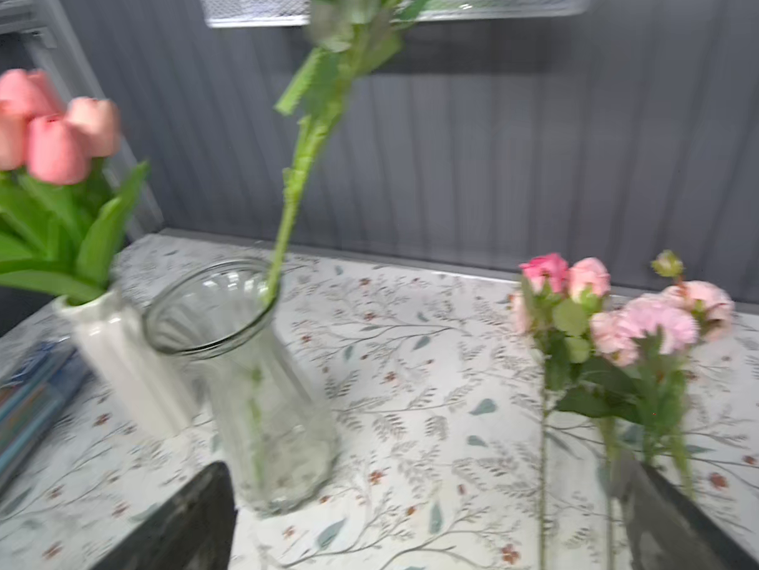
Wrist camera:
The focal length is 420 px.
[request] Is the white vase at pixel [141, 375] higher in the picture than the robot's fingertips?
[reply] yes
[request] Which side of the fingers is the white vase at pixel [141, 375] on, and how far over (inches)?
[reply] 11.5 in to the left
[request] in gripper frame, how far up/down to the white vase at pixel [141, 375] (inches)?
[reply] 8.0 in down
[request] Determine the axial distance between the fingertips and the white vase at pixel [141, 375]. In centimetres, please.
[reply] 25.4 cm
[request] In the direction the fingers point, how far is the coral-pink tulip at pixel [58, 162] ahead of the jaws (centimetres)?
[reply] 22.1 cm
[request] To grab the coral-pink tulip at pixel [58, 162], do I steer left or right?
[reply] left
